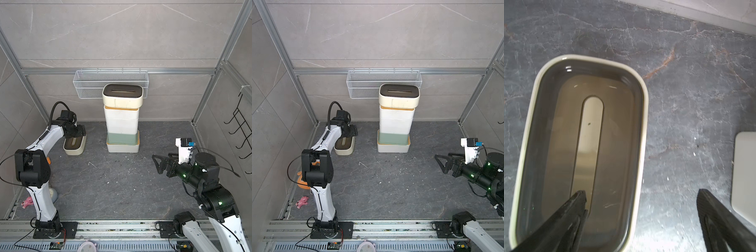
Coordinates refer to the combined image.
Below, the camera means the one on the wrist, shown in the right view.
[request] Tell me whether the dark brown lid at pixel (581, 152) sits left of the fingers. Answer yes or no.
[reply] Yes
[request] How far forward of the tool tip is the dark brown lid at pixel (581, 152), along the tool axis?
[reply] 5.3 cm
